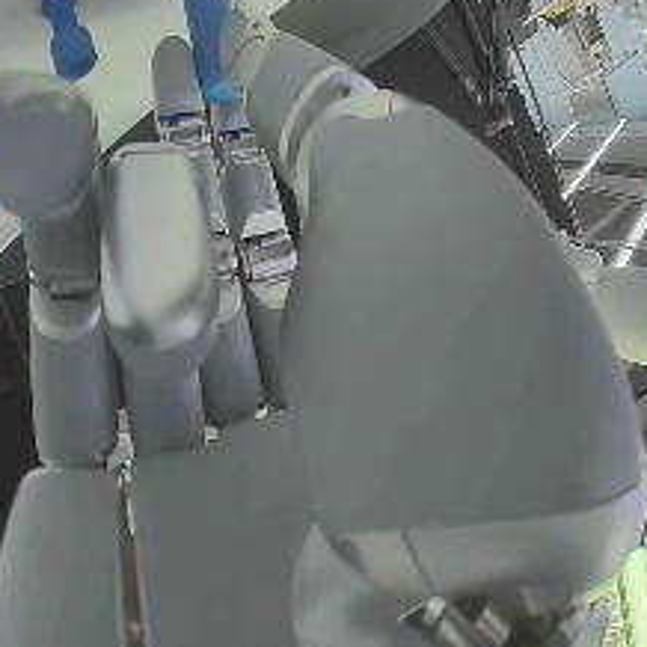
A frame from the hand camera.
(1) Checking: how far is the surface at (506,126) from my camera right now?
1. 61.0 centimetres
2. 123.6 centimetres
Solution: 1
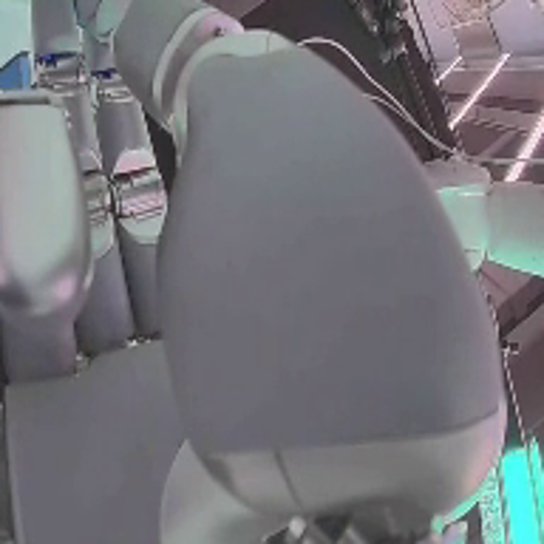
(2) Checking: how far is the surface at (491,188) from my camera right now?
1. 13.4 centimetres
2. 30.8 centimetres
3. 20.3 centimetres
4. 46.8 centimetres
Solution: 4
